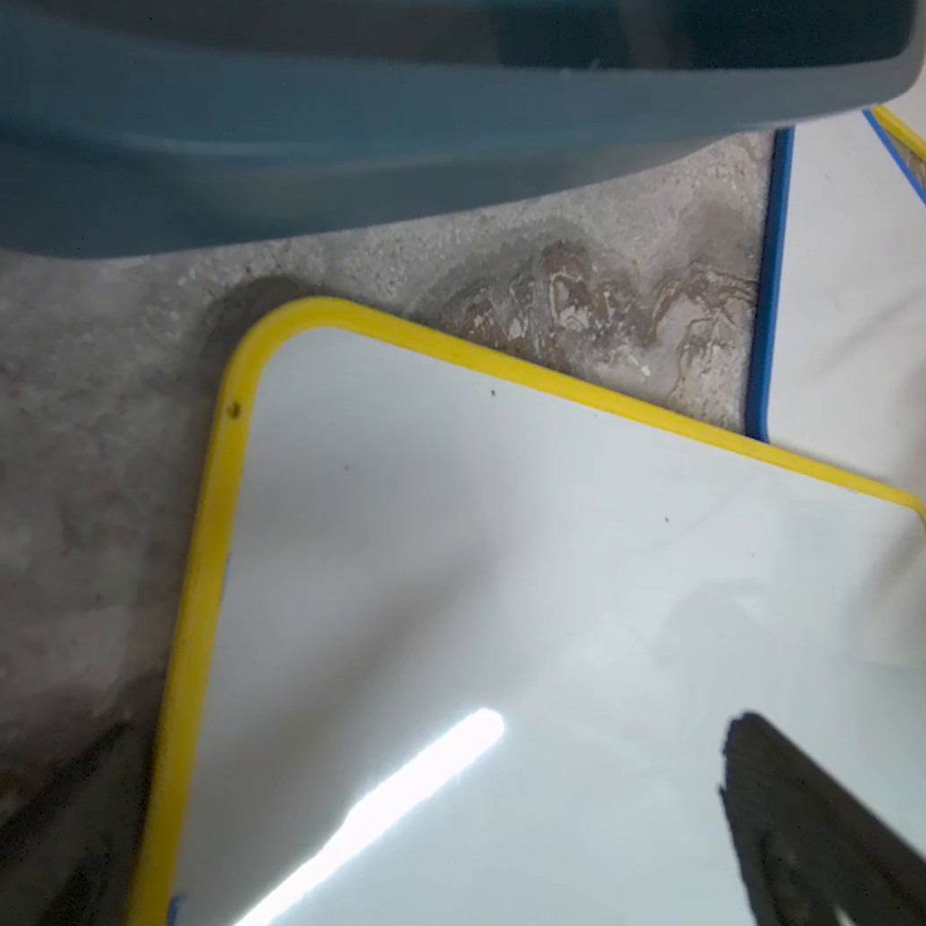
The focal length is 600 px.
If this photo were printed on thin paper and viewed from the printed side, on which side would the blue-rimmed whiteboard at column 888, row 381 be: right or left? right
If a hand at the photo's centre retreats from the blue-rimmed whiteboard at column 888, row 381, does it go right or left? left
